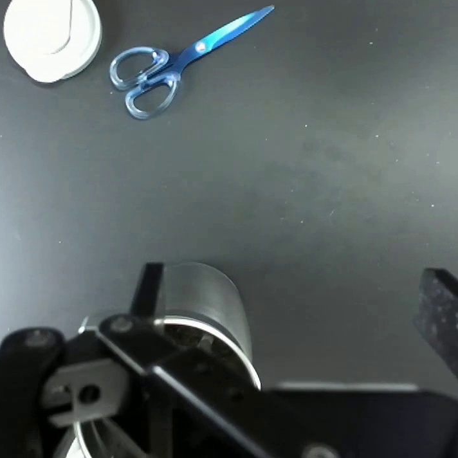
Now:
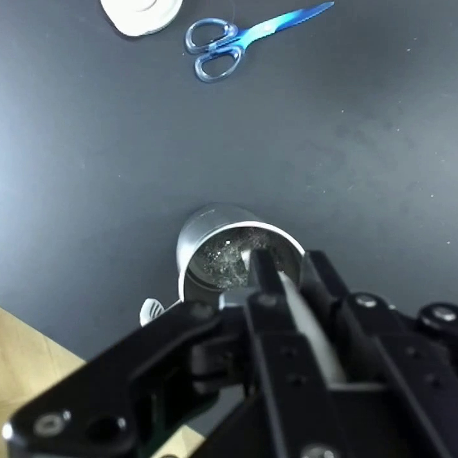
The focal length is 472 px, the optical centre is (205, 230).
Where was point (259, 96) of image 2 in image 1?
[206, 124]
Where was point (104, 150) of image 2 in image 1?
[38, 215]
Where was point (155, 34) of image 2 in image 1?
[76, 76]
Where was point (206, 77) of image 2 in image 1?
[141, 114]
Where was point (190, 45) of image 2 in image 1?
[116, 81]
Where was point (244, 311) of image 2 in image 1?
on the gripper
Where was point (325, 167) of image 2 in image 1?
[297, 193]
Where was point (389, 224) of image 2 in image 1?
[388, 248]
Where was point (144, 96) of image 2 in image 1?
[74, 147]
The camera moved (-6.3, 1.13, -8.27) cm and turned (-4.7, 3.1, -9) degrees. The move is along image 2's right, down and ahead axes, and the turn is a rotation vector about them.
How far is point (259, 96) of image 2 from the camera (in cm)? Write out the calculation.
Match in image 1: (206, 124)
Lens distortion: small
Corrected for the turn = (206, 124) rotated by (4.7, -3.1, 9) degrees = (200, 82)
Disparity in x = 200 - 259 = -59 px
Pixels from centre = 200 - 205 = -5 px
Depth = (focal length × move right - pixels from centre × move ahead) / disparity = (472 × (-6.3) - (-5) × (-8.27)) / (-59) = (-2973.6 - 41.35) / (-59) = -3014.95 / (-59) = 51.1 cm
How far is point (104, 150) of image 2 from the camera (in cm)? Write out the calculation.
Match in image 1: (38, 215)
Lens distortion: small
Corrected for the turn = (38, 215) rotated by (4.7, -3.1, 9) degrees = (15, 147)
Disparity in x = 15 - 104 = -89 px
Pixels from centre = 15 - 205 = -190 px
Depth = (focal length × move right - pixels from centre × move ahead) / disparity = (472 × (-6.3) - (-190) × (-8.27)) / (-89) = (-2973.6 - 1571.3) / (-89) = -4544.9 / (-89) = 51.1 cm
